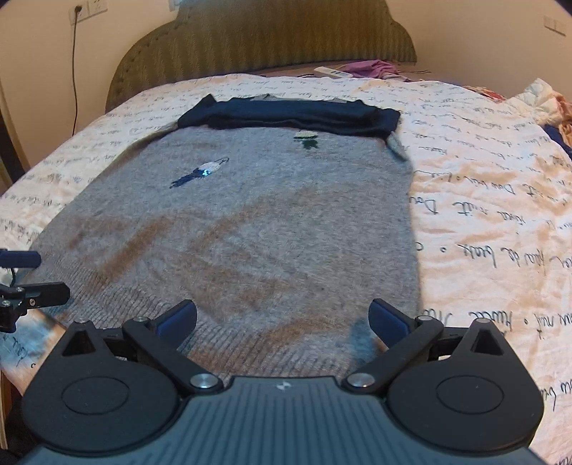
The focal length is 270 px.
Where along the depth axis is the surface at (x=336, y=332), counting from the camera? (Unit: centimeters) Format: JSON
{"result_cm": 15.2}
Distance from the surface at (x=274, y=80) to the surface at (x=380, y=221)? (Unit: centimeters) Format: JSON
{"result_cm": 63.5}
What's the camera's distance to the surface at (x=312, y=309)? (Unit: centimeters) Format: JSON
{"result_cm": 16.4}
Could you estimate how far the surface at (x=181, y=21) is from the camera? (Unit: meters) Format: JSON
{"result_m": 0.782}
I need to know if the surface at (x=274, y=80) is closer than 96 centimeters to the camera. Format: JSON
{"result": true}
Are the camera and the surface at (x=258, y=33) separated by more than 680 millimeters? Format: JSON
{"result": true}
